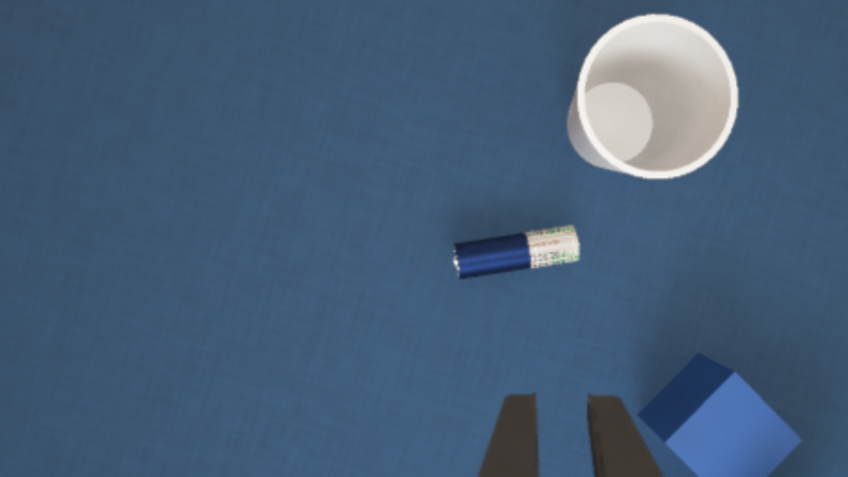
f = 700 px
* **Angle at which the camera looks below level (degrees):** 88°
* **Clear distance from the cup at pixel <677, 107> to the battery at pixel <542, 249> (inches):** 1.5 inches
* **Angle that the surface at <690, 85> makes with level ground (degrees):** 83°
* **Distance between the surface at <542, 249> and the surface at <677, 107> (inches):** 4.2 inches
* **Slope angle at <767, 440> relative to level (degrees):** 0°
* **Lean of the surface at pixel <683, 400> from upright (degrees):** 0°
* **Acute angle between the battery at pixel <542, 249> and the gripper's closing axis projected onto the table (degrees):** 9°
